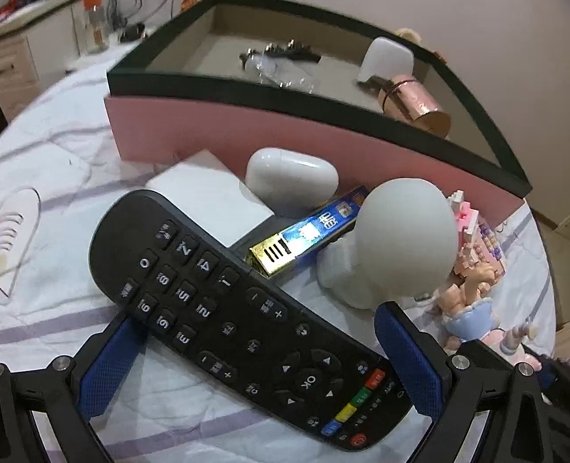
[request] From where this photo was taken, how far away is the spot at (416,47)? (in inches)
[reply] I'd estimate 10.0 inches.
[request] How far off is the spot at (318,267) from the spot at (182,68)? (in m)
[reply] I get 0.194 metres.
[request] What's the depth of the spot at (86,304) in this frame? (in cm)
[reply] Maybe 9.2 centimetres.
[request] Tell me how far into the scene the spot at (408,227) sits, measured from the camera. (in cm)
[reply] 8.5 centimetres or so.
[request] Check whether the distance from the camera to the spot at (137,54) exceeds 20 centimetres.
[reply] no
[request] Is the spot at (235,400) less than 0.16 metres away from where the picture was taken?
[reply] yes
